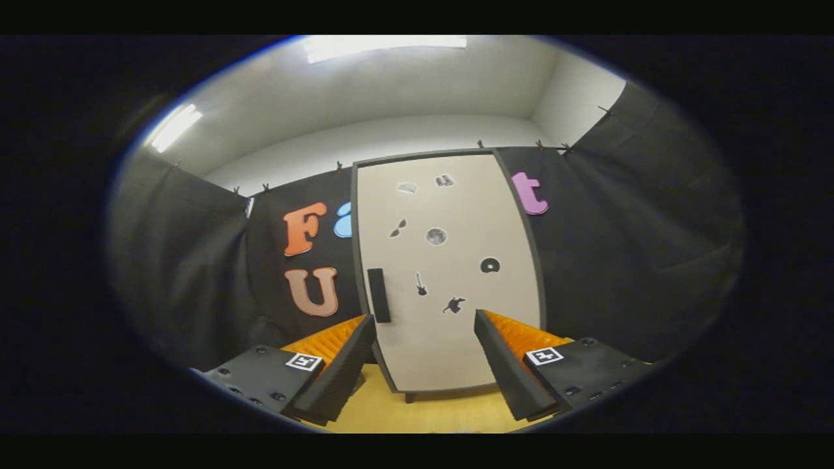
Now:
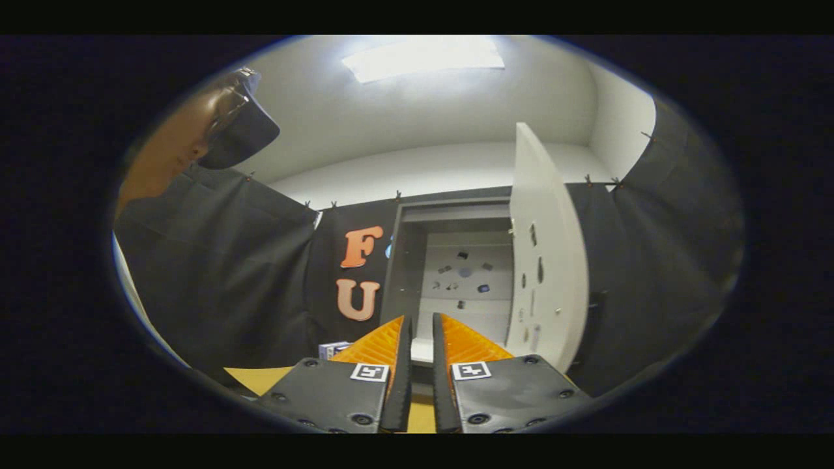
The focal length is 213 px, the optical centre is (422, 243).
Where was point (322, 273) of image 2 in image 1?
[266, 267]
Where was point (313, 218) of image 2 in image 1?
[244, 206]
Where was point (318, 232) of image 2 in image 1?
[252, 220]
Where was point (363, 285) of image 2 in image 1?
[317, 273]
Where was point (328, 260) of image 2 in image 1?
[269, 250]
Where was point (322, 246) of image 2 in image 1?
[259, 236]
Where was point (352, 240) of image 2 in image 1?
[292, 223]
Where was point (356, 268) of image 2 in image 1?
[302, 254]
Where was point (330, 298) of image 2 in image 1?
[284, 295]
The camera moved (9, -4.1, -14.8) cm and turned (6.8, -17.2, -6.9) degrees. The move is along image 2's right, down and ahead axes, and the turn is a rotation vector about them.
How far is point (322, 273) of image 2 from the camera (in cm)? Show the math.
Same point in image 1: (266, 267)
Lens distortion: too large to triangulate
Estimated depth ≈ 129.6 cm
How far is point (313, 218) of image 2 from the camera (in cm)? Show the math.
Same point in image 1: (244, 206)
Lens distortion: too large to triangulate
Estimated depth ≈ 153.6 cm
